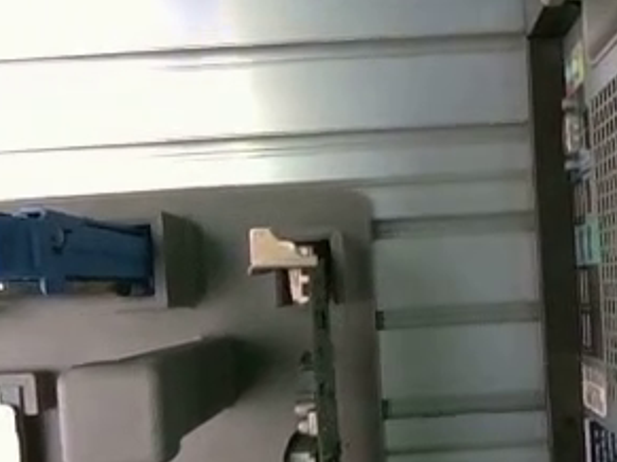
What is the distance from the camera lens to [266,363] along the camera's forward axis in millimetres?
367

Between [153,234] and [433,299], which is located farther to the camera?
[433,299]

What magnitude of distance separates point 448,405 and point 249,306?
98 millimetres

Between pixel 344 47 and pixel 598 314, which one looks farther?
pixel 344 47

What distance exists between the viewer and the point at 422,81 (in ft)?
1.214

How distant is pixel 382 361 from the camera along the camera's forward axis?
14.41 inches

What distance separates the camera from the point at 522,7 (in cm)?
36.4

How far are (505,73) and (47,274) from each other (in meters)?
0.217

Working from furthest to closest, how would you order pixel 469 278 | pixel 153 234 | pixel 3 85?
pixel 3 85
pixel 469 278
pixel 153 234

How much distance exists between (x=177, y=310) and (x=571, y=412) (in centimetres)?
17.6

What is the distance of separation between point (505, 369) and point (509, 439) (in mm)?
31

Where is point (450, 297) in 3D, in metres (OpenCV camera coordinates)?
(0.063, 0.030, 0.363)

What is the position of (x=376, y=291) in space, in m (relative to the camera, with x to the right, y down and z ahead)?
(0.030, 0.027, 0.368)

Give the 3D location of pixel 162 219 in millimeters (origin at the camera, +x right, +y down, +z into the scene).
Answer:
(-56, -4, 336)

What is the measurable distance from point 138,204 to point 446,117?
0.140m

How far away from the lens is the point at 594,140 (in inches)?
11.95

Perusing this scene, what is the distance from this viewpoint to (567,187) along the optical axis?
1.128ft

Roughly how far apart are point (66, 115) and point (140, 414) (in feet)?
0.656

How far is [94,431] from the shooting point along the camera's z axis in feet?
0.751

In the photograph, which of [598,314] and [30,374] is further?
[30,374]

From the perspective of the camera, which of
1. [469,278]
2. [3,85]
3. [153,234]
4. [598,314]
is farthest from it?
[3,85]

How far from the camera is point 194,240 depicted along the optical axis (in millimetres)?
369

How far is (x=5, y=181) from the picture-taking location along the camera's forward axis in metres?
0.392
